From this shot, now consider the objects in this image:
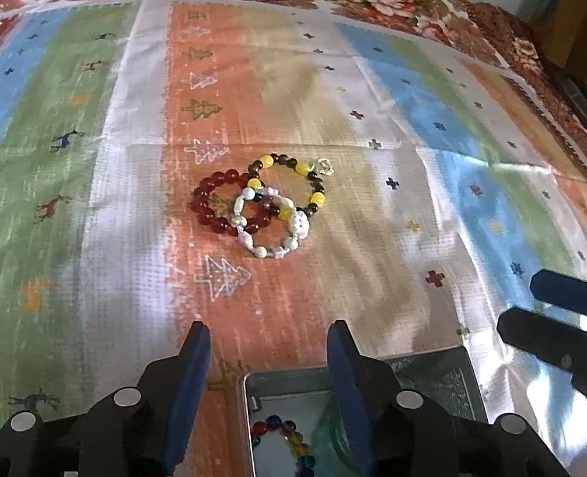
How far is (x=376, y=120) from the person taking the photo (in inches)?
17.22

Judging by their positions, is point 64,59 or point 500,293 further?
point 64,59

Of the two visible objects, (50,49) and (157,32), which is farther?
(157,32)

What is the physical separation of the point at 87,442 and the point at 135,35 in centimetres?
54.5

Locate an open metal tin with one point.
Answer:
(249, 442)

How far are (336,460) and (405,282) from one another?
0.540 feet

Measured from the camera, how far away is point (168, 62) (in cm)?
40.9

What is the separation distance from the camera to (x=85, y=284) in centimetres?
22.2

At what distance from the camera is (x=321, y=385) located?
215mm

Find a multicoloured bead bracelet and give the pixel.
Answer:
[303,449]

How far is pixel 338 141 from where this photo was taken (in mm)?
390

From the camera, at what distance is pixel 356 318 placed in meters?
0.272

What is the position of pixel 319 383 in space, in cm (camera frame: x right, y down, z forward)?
(1.7, 8.8, 20.6)

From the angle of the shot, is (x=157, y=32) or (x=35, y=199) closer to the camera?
(x=35, y=199)

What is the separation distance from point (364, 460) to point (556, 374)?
35.5 cm

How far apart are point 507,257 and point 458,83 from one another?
446 mm

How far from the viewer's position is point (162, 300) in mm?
237

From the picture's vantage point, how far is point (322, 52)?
52.2cm

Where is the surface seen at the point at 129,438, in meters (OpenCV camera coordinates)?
(-0.035, 0.044, 0.063)
